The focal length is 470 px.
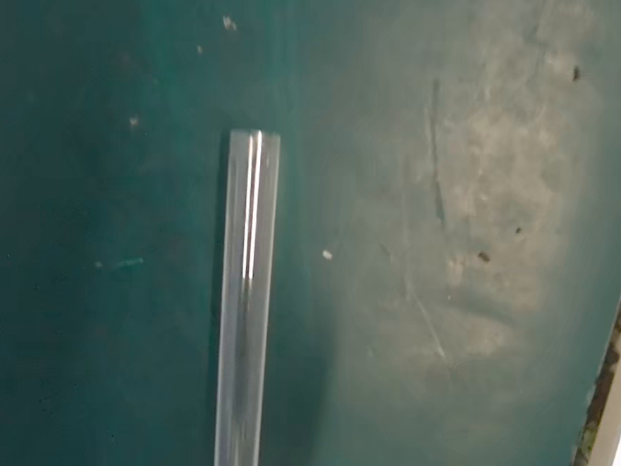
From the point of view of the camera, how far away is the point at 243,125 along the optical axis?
0.492ft

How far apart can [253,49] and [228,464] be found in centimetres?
12.8

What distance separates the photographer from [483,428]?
16.3 cm

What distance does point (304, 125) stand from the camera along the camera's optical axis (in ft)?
0.494

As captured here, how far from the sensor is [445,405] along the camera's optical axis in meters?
0.162

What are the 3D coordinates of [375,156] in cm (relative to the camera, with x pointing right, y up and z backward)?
(2.1, 2.3, -15.2)

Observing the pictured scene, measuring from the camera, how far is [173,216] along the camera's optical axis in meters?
0.152

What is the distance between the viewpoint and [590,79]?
0.499ft

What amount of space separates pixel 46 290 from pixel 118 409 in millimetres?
44

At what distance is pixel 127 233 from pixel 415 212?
0.307 feet

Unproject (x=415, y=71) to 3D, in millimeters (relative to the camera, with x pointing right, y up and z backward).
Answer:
(33, 48, -150)

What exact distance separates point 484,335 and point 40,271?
147 mm

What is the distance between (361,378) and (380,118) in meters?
0.080

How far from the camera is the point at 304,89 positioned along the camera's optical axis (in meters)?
0.149

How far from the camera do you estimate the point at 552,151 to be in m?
0.154

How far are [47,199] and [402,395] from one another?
5.16 inches

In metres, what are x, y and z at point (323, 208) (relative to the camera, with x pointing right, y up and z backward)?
(0.004, 0.007, -0.153)

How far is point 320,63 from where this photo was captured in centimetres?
14.9
